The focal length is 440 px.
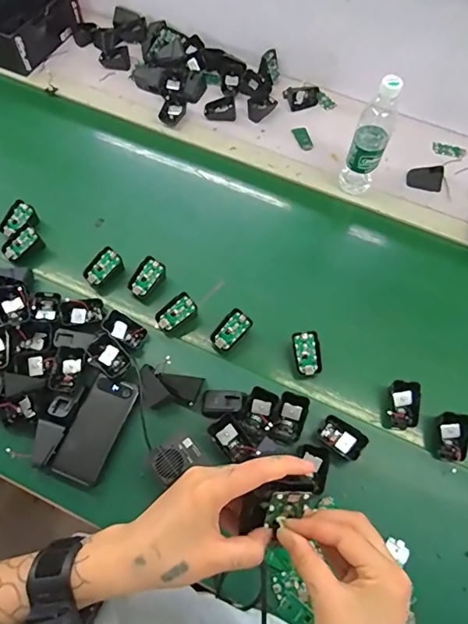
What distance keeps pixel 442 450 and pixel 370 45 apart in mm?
850

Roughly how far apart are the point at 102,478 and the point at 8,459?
0.14 meters

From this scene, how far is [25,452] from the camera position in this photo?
2.059ft

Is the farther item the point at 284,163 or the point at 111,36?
the point at 111,36

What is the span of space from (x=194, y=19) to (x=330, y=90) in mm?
361

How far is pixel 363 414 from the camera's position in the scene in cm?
70.8

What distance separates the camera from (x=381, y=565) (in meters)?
0.30

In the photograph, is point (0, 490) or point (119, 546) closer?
point (119, 546)

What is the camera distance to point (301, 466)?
327 mm

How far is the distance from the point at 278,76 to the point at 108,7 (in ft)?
1.56

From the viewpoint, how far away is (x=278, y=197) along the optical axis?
90.9 centimetres

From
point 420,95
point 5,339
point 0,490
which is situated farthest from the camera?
point 0,490

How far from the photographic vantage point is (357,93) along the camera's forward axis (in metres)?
1.02

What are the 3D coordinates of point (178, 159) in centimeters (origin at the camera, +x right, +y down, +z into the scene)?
(-11.6, -31.7, 90.9)

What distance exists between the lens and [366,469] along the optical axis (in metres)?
0.65

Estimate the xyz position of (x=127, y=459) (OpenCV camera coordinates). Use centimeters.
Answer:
(-15.8, 21.8, 64.7)

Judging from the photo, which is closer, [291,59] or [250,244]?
[250,244]

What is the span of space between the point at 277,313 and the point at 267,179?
11.08 inches

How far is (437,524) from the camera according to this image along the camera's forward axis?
24.15 inches

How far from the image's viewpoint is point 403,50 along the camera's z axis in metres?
0.95

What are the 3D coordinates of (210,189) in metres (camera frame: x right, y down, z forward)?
(-0.047, -0.253, 0.898)

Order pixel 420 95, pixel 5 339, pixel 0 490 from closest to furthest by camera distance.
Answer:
pixel 5 339 < pixel 420 95 < pixel 0 490

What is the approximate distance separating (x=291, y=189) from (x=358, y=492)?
1.936ft
